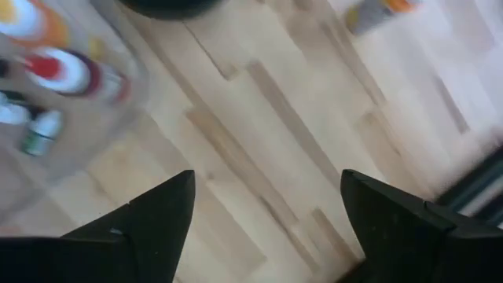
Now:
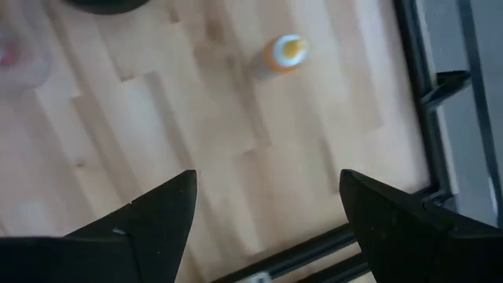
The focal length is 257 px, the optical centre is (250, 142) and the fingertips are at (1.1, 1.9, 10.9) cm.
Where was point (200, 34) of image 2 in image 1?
[289, 7]
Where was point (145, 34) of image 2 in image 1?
[236, 25]
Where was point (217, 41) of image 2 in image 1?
[306, 9]
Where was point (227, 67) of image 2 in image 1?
[323, 34]
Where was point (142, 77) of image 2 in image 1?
[245, 69]
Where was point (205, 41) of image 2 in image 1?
[296, 13]
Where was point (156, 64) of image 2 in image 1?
[253, 51]
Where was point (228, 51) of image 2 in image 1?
[320, 17]
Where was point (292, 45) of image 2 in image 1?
out of view
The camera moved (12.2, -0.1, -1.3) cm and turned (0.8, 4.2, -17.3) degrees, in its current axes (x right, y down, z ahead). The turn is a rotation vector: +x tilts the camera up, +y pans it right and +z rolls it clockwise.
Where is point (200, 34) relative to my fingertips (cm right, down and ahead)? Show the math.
In image 1: (289, 7)
Lens distortion: small
Corrected for the turn = (289, 7) rotated by (-0.8, -4.2, 17.3) degrees = (307, 28)
Disparity in x = 307 - 200 = 107 px
Pixels from centre = 307 - 250 = 57 px
Depth = (focal length · move right - pixels from centre · move ahead) / disparity = (257 · 12.2 - 57 · (-1.3)) / 107 = (3135.4 - (-74.1)) / 107 = 3209.5 / 107 = 30.0 cm
Right of the camera = (x - centre x) · depth / focal length = (200 - 250) · 30.0 / 257 = -5.8 cm
Down from the camera = (y - centre y) · depth / focal length = (34 - 142) · 30.0 / 257 = -12.6 cm
From the fingertips = (right, down, depth) - fingertips = (-5.8, -12.6, 30.0) - (1.1, 1.9, 10.9) = (-6.9, -14.5, 19.1) cm
Is that point where the fingertips would close? no
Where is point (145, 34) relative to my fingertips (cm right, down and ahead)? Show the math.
In image 1: (236, 25)
Lens distortion: small
Corrected for the turn = (236, 25) rotated by (-0.8, -4.2, 17.3) degrees = (252, 27)
Disparity in x = 252 - 145 = 107 px
Pixels from centre = 252 - 250 = 2 px
Depth = (focal length · move right - pixels from centre · move ahead) / disparity = (257 · 12.2 - 2 · (-1.3)) / 107 = (3135.4 - (-2.6)) / 107 = 3138 / 107 = 29.3 cm
Right of the camera = (x - centre x) · depth / focal length = (145 - 250) · 29.3 / 257 = -12.0 cm
Down from the camera = (y - centre y) · depth / focal length = (34 - 142) · 29.3 / 257 = -12.3 cm
From the fingertips = (right, down, depth) - fingertips = (-12.0, -12.3, 29.3) - (1.1, 1.9, 10.9) = (-13.1, -14.2, 18.4) cm
Is that point where the fingertips would close? no
